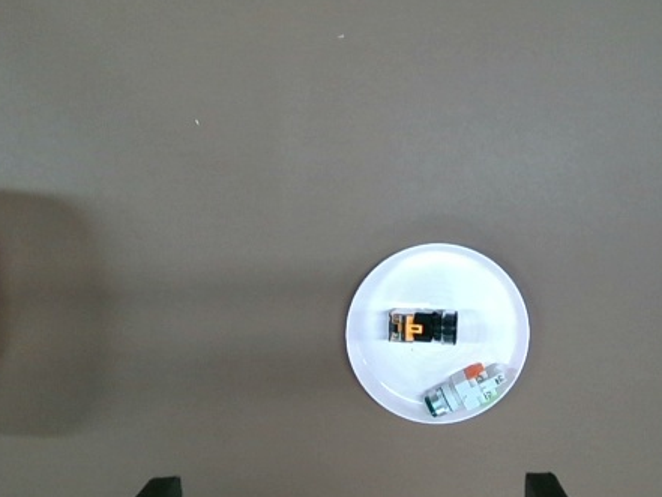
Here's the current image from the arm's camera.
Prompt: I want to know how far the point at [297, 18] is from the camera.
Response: roughly 23.1 in

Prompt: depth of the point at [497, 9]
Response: roughly 22.1 in

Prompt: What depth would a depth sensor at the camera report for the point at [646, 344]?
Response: roughly 22.2 in

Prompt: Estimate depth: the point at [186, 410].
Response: roughly 24.6 in

